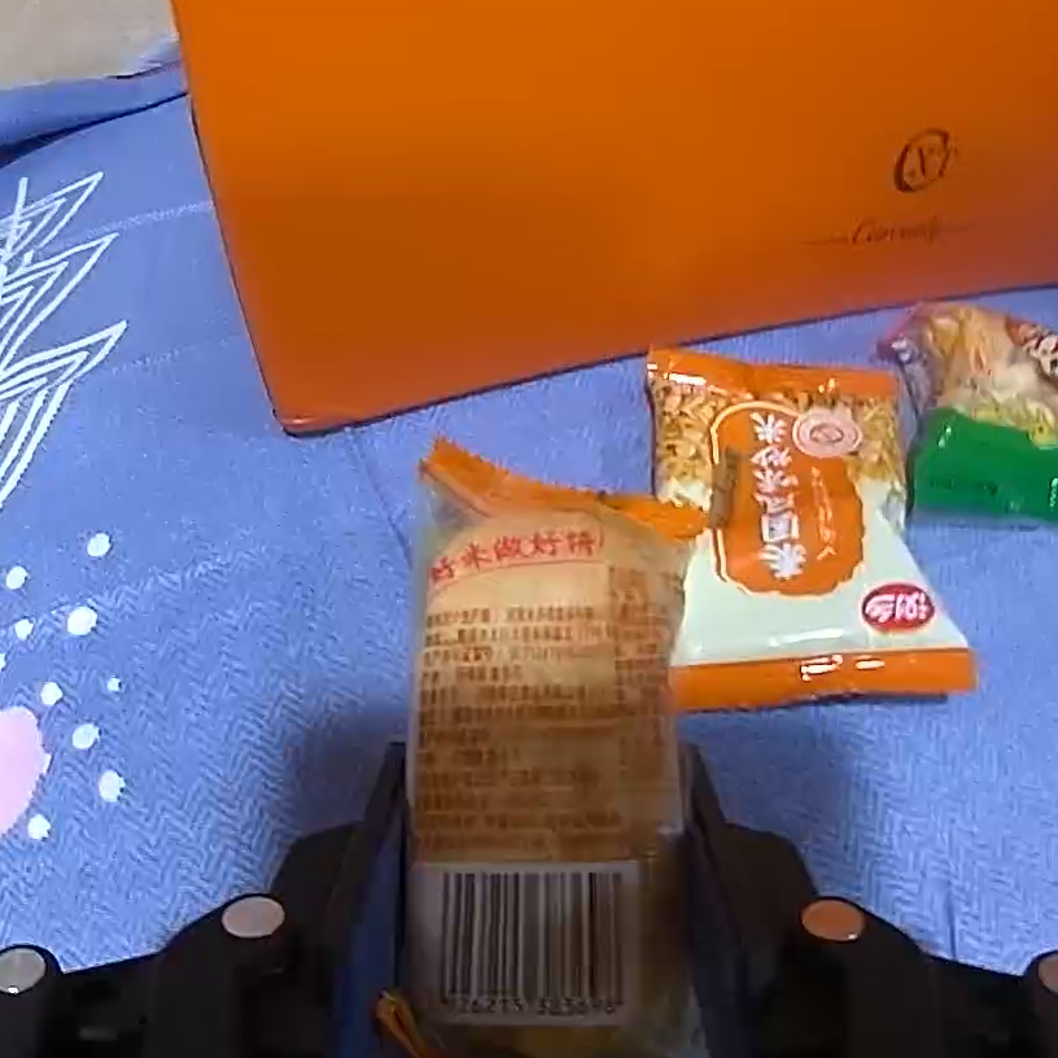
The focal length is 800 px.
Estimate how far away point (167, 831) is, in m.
0.121
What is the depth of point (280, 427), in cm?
17.4
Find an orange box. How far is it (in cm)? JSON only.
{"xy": [527, 104], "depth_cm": 12.3}
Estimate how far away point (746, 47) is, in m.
0.124
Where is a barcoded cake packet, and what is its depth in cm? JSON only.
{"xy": [549, 965], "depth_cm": 9.3}
